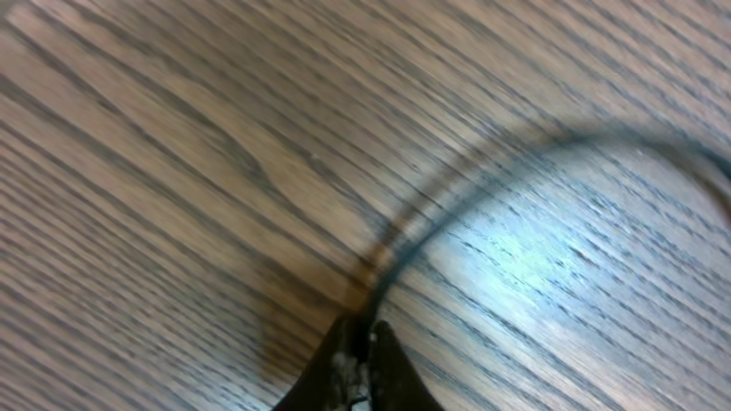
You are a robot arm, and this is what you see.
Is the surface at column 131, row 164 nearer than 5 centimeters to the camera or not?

no

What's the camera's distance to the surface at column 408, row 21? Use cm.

approximately 9.7 centimeters

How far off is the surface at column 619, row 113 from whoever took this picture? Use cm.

approximately 9.8 centimeters

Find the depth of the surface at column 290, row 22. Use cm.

approximately 9.7 centimeters

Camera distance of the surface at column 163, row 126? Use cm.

approximately 9.8 centimeters

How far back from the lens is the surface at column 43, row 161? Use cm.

approximately 9.8 centimeters

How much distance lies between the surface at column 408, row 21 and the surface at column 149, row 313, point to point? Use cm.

approximately 10.5 centimeters

